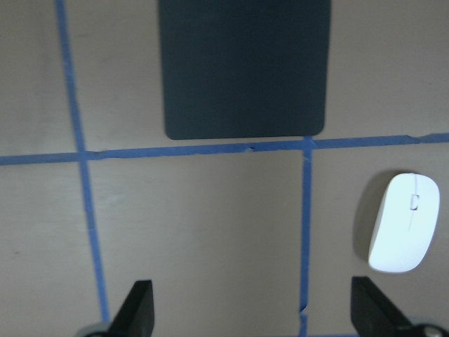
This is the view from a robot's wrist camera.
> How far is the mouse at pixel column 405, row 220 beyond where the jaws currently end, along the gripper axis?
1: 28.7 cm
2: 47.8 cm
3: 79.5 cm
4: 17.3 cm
4
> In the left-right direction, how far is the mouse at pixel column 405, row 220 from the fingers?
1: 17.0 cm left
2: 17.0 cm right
2
